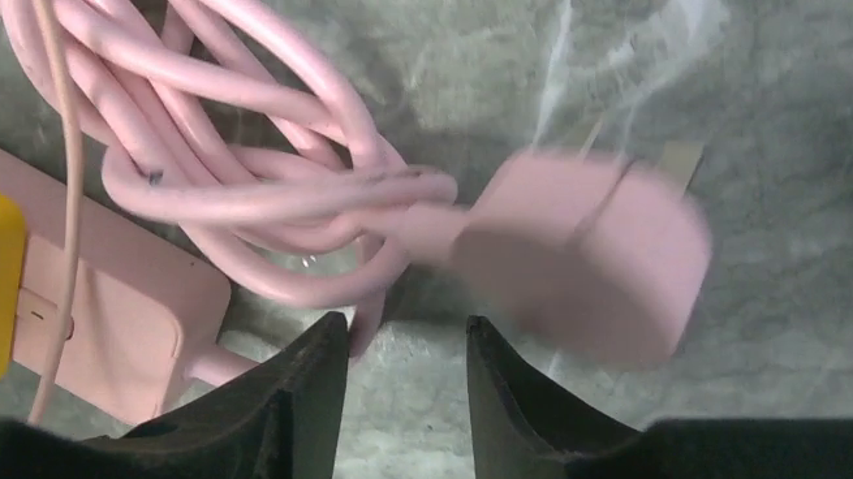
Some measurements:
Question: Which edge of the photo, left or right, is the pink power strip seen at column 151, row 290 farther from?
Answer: right

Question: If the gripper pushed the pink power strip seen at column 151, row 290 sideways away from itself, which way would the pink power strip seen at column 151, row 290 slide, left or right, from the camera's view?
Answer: left

